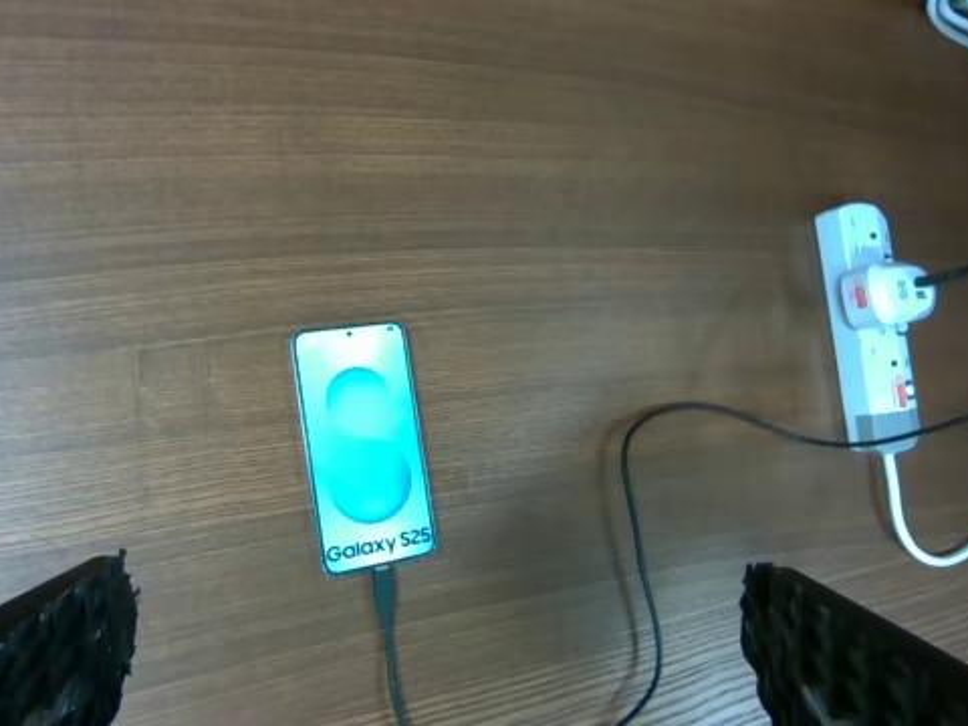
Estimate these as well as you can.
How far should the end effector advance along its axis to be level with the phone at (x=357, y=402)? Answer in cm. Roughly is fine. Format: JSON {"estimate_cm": 28}
